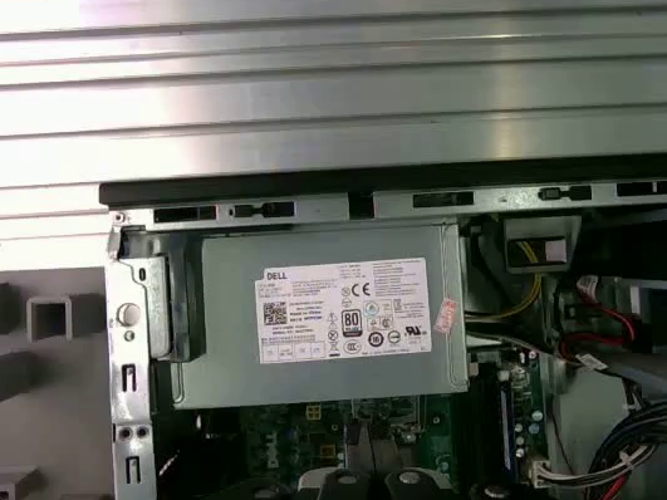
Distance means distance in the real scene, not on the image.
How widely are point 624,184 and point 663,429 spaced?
17.7cm

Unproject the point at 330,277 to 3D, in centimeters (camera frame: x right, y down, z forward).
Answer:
(-0.1, 1.2, 22.4)

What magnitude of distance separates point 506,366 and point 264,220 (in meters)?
0.237

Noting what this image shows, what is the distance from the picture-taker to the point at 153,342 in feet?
0.691

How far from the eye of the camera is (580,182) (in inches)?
8.55

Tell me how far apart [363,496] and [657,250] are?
0.228 meters

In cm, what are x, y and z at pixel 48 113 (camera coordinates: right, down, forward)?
(-22.1, -10.6, 38.5)

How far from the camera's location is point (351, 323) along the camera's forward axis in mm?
224

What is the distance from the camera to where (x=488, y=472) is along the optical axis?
0.359 meters

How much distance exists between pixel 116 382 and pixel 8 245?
24.2 cm

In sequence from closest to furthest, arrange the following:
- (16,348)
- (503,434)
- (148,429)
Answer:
(148,429)
(503,434)
(16,348)

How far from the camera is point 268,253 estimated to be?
0.224m

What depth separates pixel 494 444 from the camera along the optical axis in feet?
1.170

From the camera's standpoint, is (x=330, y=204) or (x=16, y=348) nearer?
(x=330, y=204)

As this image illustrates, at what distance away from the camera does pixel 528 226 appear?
22.8 centimetres

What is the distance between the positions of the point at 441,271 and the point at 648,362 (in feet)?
0.476

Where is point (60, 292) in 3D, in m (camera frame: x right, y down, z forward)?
(-0.205, 0.032, 0.374)

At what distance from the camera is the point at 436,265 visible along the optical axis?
0.224 m

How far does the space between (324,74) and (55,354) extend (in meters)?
0.296

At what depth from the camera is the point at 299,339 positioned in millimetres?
223

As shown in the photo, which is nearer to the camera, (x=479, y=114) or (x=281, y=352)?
(x=281, y=352)

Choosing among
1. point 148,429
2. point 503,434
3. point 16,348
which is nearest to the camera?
point 148,429

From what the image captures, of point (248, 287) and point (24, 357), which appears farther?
point (24, 357)
